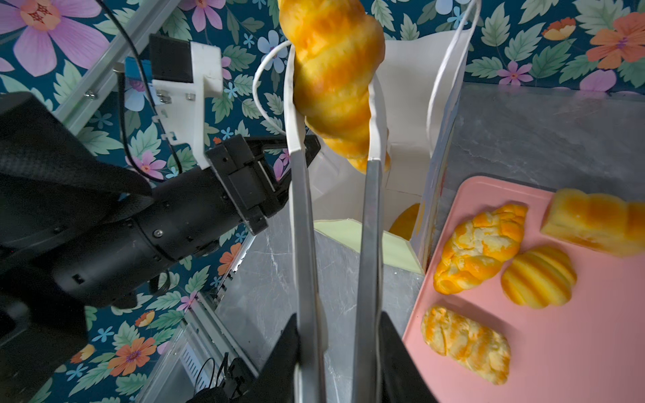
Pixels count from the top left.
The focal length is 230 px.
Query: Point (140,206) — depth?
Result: 152 mm
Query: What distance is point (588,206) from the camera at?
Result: 284 mm
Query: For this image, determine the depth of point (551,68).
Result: 412 mm
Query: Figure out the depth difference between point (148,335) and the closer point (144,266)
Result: 399 mm
